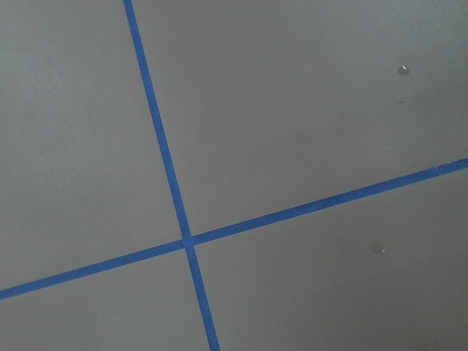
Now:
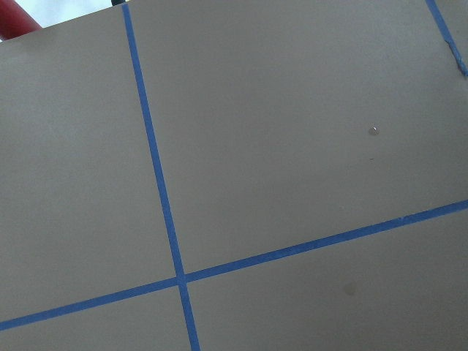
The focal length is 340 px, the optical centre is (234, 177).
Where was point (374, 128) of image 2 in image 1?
[404, 67]
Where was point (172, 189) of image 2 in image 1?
[174, 143]
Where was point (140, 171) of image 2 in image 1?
[137, 123]
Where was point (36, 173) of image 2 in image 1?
[19, 129]
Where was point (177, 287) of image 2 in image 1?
[184, 250]
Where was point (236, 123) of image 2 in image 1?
[245, 65]
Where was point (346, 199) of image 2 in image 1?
[373, 149]
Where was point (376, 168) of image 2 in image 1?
[407, 112]
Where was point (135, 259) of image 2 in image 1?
[136, 221]
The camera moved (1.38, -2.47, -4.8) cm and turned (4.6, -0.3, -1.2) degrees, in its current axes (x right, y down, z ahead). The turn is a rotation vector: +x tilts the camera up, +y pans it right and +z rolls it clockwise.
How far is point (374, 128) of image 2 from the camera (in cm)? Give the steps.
In image 1: (404, 67)
Lens distortion: small
Without the rotation = (404, 67) rotated by (-4.6, 0.3, 1.2) degrees = (404, 100)
Parallax in x = 404 - 374 = 30 px
Pixels from centre = 404 - 234 = 170 px
Depth = (focal length × move right - pixels from centre × move ahead) / parallax = (340 × 1.38 - 170 × (-4.8)) / 30 = (469.2 - (-816)) / 30 = 1285.2 / 30 = 42.8 cm
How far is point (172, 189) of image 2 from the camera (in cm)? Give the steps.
In image 1: (174, 143)
Lens distortion: small
Without the rotation = (174, 143) rotated by (-4.6, 0.3, 1.2) degrees = (177, 169)
Parallax in y = 169 - 189 = -20 px
Pixels from centre = 169 - 177 = -8 px
Depth = (focal length × move down - pixels from centre × move ahead) / parallax = (340 × (-2.47) - (-8) × (-4.8)) / (-20) = (-839.8 - 38.4) / (-20) = -878.2 / (-20) = 43.9 cm
